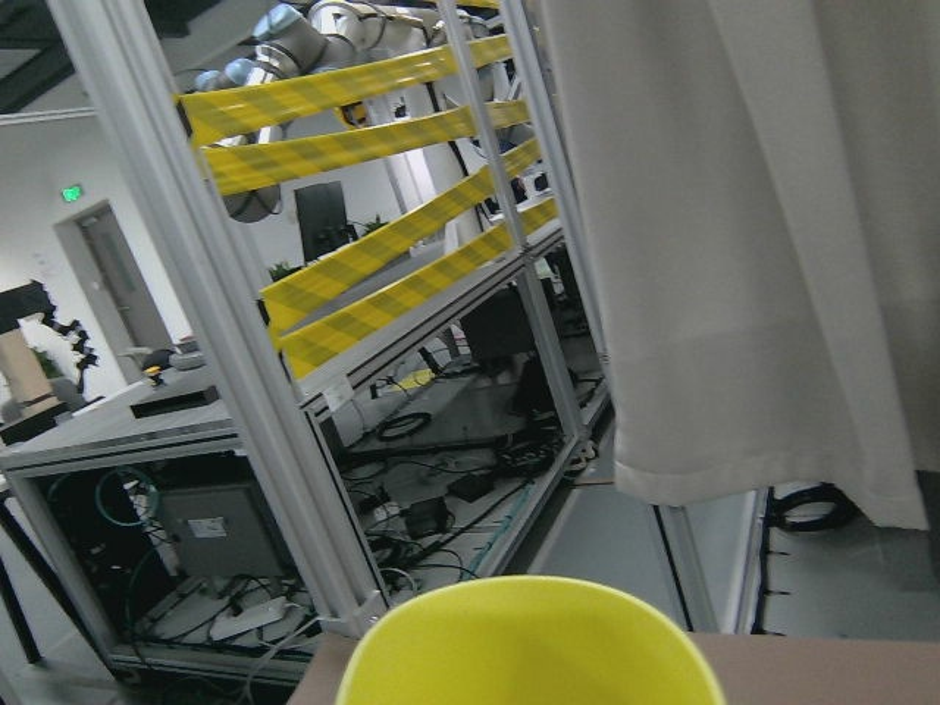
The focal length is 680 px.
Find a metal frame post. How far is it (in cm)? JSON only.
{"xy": [109, 35], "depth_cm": 35.7}
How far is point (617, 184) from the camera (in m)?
0.865
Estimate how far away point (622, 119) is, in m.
0.842
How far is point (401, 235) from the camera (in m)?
1.714
